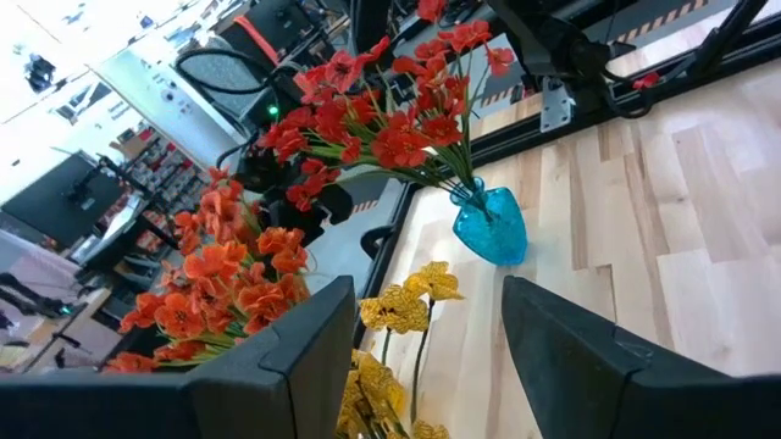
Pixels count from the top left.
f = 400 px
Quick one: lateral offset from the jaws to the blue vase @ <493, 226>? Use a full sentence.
The lateral move that lines the hand up with the blue vase @ <493, 226> is 4.4in right.
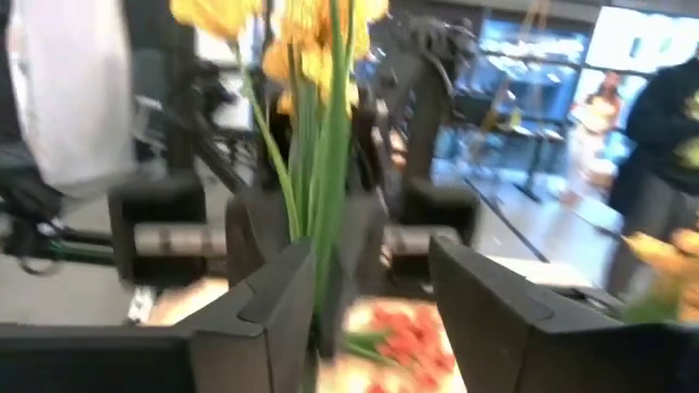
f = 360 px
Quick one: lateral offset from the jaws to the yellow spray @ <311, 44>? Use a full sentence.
The lateral move that lines the hand up with the yellow spray @ <311, 44> is 0.9in left.
